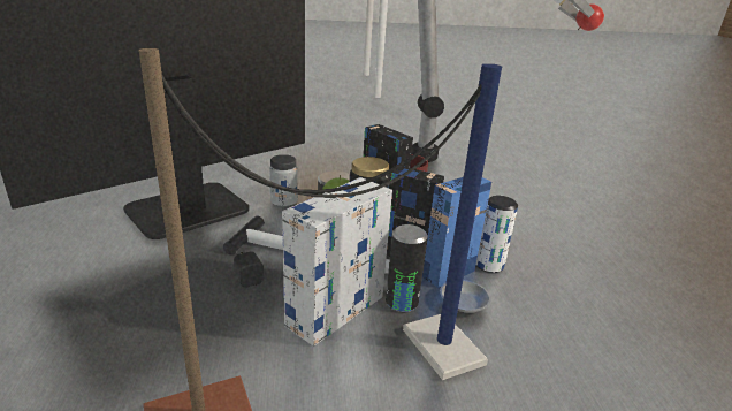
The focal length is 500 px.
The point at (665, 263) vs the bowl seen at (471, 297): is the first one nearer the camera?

no

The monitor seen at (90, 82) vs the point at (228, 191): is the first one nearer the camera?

yes

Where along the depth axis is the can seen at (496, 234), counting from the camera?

86.4 cm

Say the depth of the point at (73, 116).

83.0 cm

